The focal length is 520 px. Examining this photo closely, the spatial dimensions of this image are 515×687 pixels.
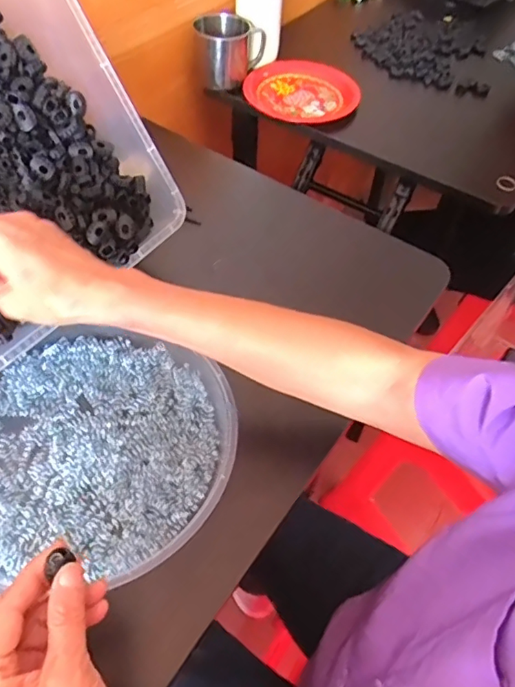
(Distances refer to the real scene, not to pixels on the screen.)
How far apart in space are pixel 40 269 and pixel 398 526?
0.824 m

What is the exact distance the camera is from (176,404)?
44.6cm

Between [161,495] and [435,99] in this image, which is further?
[435,99]

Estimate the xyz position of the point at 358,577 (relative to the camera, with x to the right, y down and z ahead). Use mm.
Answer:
(114, 264, 589)

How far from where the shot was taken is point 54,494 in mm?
394

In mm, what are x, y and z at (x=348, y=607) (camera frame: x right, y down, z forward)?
(87, 251, 496)

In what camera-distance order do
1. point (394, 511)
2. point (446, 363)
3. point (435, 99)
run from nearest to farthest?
point (446, 363) → point (435, 99) → point (394, 511)

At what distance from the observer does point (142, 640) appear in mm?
404

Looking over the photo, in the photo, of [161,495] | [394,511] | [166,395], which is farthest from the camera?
[394,511]

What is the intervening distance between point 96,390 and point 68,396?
0.93 inches

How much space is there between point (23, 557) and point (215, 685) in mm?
241

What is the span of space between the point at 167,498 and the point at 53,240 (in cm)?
20.3

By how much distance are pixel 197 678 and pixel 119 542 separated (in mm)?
207

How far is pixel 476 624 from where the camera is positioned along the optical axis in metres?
0.251

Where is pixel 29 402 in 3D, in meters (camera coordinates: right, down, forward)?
(-0.193, 0.050, 0.442)

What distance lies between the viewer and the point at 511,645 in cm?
22.8

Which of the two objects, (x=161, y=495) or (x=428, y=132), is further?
(x=428, y=132)

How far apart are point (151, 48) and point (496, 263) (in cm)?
66.6

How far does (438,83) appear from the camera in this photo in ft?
2.719

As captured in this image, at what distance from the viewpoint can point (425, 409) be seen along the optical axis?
1.061 feet

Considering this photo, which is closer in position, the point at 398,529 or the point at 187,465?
the point at 187,465

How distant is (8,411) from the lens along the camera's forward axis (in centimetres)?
43.6

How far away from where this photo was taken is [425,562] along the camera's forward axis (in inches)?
13.61
